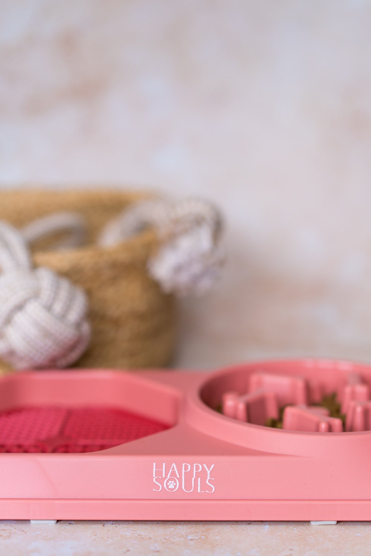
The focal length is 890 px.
Longest side of the "happy souls" text near column 187, row 480 — how long?
A) 6.0 cm
B) 4.0 cm
B
For this image, determine the depth of the white cotton rope near column 177, row 242.
A) 82.2 cm
B) 42.8 cm
C) 157.8 cm
A
